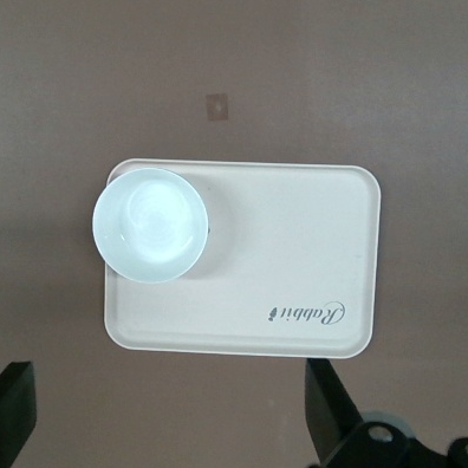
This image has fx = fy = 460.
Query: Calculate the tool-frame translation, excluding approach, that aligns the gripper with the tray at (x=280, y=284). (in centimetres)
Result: 10.1 cm right / 7.0 cm down
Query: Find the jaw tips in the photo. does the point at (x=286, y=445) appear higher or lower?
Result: lower
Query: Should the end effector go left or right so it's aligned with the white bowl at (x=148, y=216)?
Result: left
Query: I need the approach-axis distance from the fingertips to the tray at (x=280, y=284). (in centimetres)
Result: 35.4 cm
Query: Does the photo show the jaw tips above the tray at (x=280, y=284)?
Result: no
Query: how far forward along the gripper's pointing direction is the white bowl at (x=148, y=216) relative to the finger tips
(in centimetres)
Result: 34.5 cm
